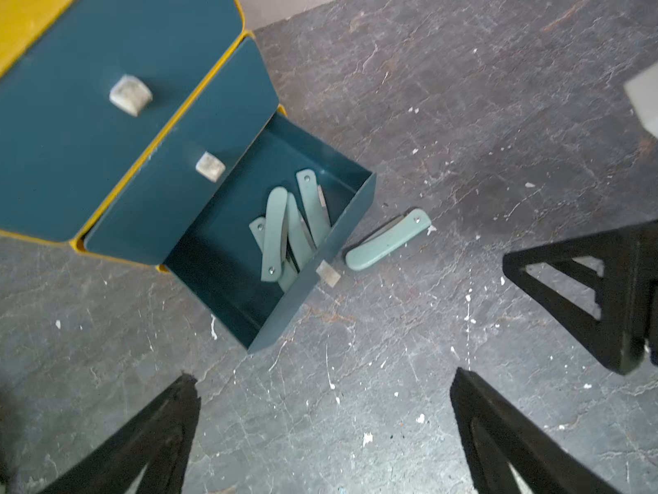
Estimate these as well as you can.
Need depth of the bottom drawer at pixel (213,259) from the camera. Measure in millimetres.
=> 318 mm
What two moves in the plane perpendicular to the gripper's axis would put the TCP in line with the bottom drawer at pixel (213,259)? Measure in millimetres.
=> left 130 mm, down 78 mm
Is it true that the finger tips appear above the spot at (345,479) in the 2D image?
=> yes
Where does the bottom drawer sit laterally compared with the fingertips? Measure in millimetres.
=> left 130 mm
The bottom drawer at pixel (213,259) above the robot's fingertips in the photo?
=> yes
